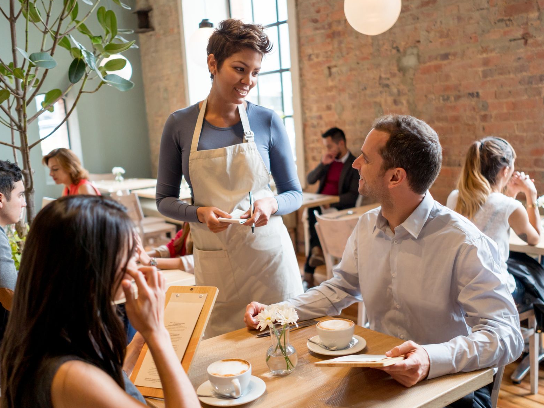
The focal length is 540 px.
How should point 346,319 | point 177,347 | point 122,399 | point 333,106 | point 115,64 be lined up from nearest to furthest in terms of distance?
point 122,399
point 177,347
point 346,319
point 115,64
point 333,106

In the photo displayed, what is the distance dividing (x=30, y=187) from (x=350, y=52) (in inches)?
142

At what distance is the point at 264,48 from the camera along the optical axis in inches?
77.8

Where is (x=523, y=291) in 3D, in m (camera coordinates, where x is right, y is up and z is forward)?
(1.35, -0.47, 2.93)

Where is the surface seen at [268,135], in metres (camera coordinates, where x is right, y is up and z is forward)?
(-0.02, 0.27, 2.12)

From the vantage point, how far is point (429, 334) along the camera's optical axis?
160 cm

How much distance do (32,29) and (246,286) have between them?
6.57 m

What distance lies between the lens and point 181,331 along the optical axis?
1.34 m

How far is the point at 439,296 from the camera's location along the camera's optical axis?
5.12ft

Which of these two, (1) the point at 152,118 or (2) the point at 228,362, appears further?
(1) the point at 152,118

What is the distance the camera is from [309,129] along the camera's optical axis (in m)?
5.76

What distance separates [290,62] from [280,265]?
416 cm

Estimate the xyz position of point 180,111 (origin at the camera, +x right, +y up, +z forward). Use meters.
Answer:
(-0.35, 0.36, 2.08)

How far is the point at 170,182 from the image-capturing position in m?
2.15

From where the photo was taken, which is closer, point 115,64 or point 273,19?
point 115,64

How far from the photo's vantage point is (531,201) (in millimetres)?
3107

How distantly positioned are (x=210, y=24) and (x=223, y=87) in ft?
11.3

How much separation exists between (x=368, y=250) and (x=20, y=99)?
1521 millimetres

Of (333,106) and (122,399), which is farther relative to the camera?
(333,106)

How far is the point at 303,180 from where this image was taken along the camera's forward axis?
5927mm

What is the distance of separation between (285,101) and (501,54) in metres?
2.93

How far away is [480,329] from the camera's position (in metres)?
1.42

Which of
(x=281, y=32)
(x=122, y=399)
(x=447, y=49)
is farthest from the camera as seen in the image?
(x=281, y=32)
